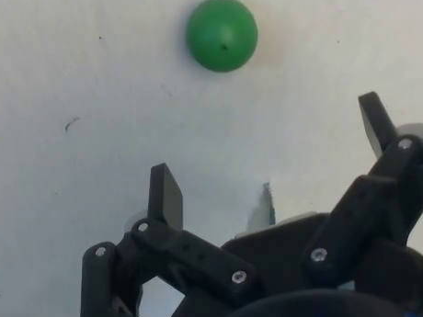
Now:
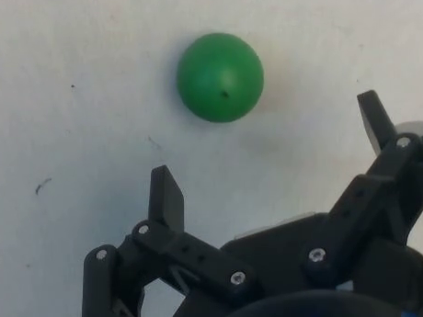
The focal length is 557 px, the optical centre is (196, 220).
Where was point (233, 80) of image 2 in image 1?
[231, 35]
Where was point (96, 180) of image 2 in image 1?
[116, 121]
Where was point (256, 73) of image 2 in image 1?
[251, 31]
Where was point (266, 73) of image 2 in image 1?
[261, 32]
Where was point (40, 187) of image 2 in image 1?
[69, 125]
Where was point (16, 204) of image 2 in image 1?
[48, 140]
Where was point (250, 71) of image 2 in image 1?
[246, 28]
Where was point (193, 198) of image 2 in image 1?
[198, 140]
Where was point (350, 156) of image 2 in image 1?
[332, 108]
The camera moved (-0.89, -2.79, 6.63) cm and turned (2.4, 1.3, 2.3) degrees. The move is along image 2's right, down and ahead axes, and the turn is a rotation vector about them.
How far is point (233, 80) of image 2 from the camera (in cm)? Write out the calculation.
Match in image 1: (231, 35)
Lens distortion: small
Without the rotation = (231, 35) rotated by (-2.4, -1.3, -2.3) degrees = (211, 60)
Parallax in x = 211 - 233 = -22 px
Pixels from centre = 211 - 196 = 15 px
Depth = (focal length * move right - pixels from centre * move ahead) / parallax = (557 * (-0.89) - 15 * 6.63) / (-22) = (-495.73 - 99.45) / (-22) = -595.18 / (-22) = 27.1 cm
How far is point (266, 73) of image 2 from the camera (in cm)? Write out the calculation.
Match in image 1: (261, 32)
Lens distortion: small
Without the rotation = (261, 32) rotated by (-2.4, -1.3, -2.3) degrees = (240, 56)
Parallax in x = 240 - 266 = -26 px
Pixels from centre = 240 - 196 = 44 px
Depth = (focal length * move right - pixels from centre * move ahead) / parallax = (557 * (-0.89) - 44 * 6.63) / (-26) = (-495.73 - 291.72) / (-26) = -787.45 / (-26) = 30.3 cm
